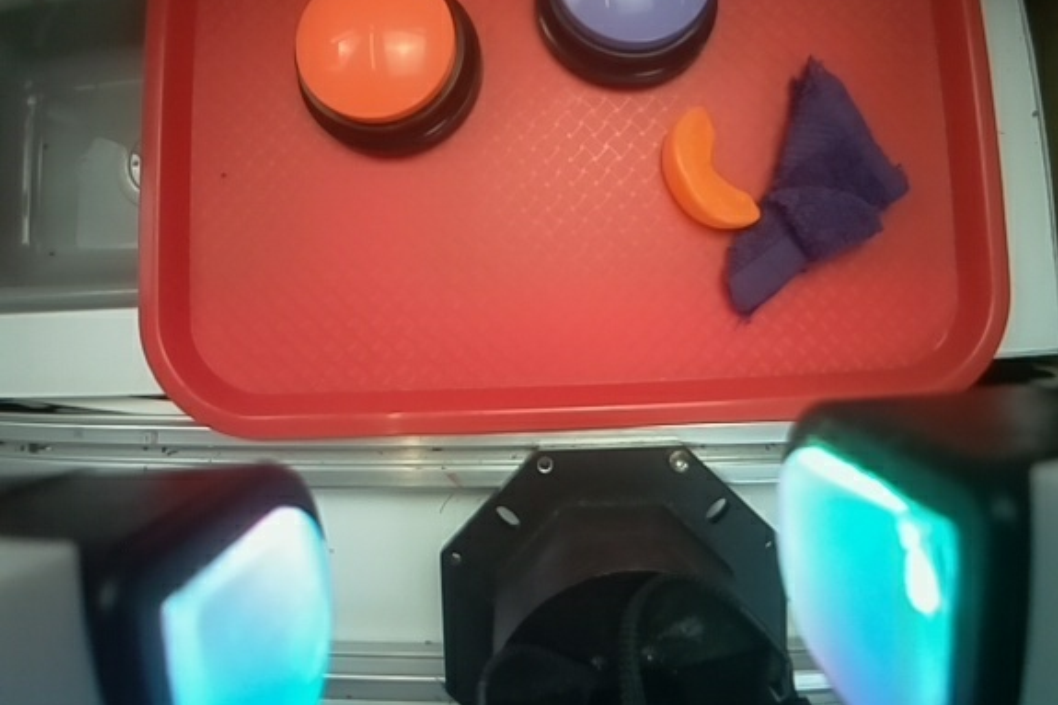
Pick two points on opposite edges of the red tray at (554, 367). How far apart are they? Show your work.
Actual size ≈ 41.4 cm
Edges: (144, 135), (994, 135)
Apparent size = 994 - 144 = 850 px
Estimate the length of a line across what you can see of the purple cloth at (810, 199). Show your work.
Actual size ≈ 5.5 cm
Edges: (769, 183), (882, 227)
Apparent size = √((882 - 769)² + (227 - 183)²) = 121 px
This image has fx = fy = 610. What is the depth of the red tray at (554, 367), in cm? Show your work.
Depth = focal length × actual size / apparent size = 610 × 41.4 / 850 = 29.7 cm
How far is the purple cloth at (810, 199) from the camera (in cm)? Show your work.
Depth = focal length × actual size / apparent size = 610 × 5.5 / 121 = 27.7 cm
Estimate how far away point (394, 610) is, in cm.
28.1
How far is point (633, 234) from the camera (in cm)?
28.9
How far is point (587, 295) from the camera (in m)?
0.288
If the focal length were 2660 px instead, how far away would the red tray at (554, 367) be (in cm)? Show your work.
Depth = focal length × actual size / apparent size = 2660 × 41.4 / 850 = 129.6 cm
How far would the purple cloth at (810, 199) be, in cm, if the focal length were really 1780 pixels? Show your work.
Depth = focal length × actual size / apparent size = 1780 × 5.5 / 121 = 80.9 cm
